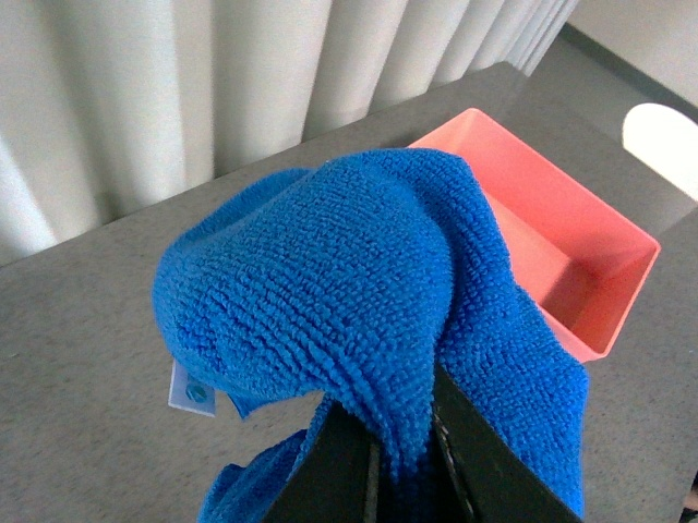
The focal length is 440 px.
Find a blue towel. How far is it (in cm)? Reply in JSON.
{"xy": [352, 272], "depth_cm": 8.5}
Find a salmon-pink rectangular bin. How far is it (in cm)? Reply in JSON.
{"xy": [582, 260], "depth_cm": 65.3}
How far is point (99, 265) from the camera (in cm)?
48.0
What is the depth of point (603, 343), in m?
0.470
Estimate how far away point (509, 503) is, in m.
0.058
